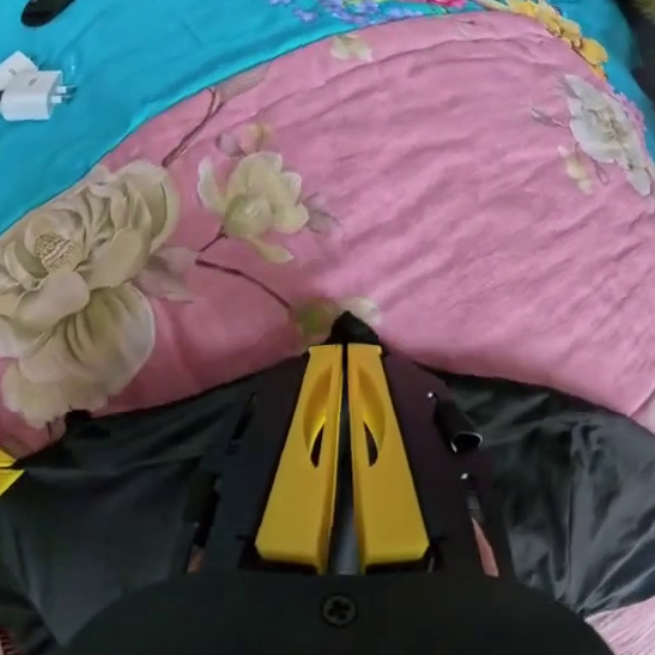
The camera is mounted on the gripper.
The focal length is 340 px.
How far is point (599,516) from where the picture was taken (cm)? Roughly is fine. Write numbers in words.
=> Eighteen centimetres.
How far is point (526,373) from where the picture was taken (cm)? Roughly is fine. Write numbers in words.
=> Twenty centimetres.
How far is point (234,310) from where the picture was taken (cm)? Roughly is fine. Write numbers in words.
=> Nineteen centimetres.
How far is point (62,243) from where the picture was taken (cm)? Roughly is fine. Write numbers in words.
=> Nineteen centimetres.
